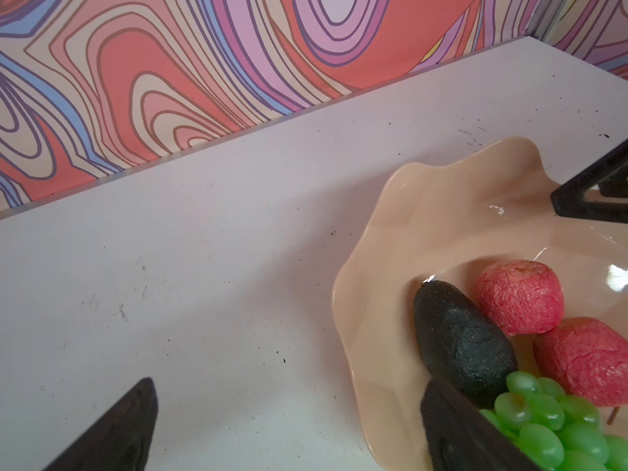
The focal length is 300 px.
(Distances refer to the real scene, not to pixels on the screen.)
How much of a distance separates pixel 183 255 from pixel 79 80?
251 mm

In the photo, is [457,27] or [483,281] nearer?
[483,281]

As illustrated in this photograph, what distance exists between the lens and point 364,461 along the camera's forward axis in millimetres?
238

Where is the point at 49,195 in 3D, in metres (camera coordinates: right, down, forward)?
(-0.404, -0.057, 0.412)

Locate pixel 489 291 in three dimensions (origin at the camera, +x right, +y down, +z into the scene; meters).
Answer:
(0.140, 0.042, 0.254)

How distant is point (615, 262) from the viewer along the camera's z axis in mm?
271

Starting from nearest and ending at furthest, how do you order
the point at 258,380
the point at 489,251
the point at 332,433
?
the point at 332,433
the point at 258,380
the point at 489,251

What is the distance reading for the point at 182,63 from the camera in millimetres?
390

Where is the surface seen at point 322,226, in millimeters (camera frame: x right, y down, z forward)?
(9, -10, 363)

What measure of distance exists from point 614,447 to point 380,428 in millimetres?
128

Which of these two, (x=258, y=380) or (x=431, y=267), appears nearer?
(x=258, y=380)

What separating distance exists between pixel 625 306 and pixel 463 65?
18.11 inches

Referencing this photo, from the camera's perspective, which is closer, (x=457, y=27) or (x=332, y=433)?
(x=332, y=433)

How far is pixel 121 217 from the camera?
14.61 inches

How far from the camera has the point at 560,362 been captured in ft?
0.76

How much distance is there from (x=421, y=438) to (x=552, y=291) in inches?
5.61

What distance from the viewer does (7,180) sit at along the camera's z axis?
1.226 feet

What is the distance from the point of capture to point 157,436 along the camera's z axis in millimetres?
243

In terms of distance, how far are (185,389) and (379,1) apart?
55.9 cm

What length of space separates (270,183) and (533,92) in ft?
1.49

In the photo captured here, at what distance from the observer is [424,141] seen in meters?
0.45

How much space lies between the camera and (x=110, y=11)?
0.32 meters

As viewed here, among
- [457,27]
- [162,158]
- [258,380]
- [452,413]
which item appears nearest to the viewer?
[452,413]
